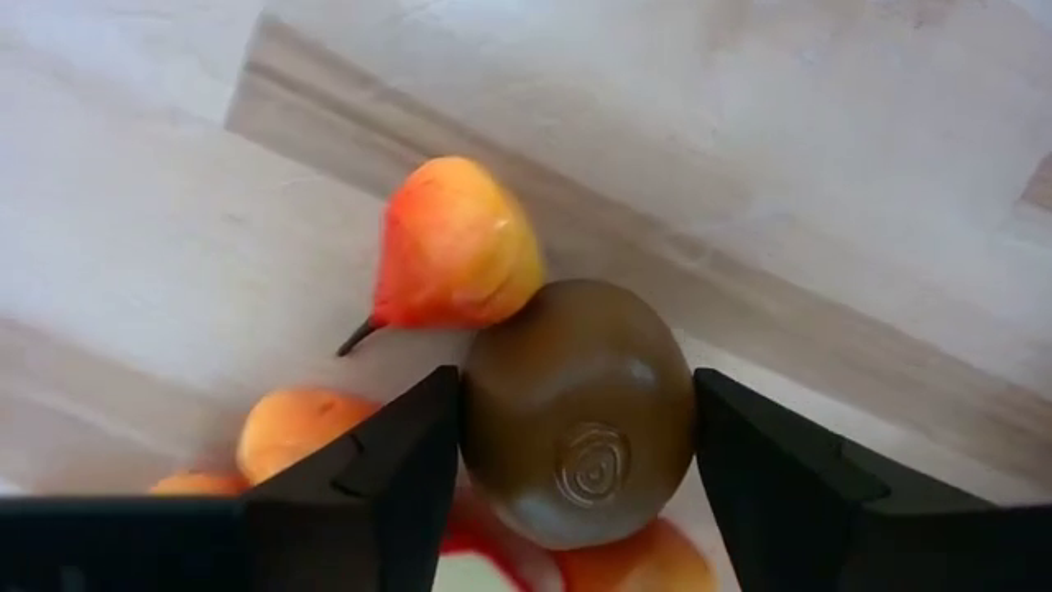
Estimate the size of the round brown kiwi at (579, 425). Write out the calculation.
Real span ≈ 4.8 cm
Opposite edges: (579, 280), (579, 546)
Span in pixels = 546 − 280 = 266 px
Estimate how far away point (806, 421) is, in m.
0.080
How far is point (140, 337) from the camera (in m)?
0.110
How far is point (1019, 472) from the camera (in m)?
0.133
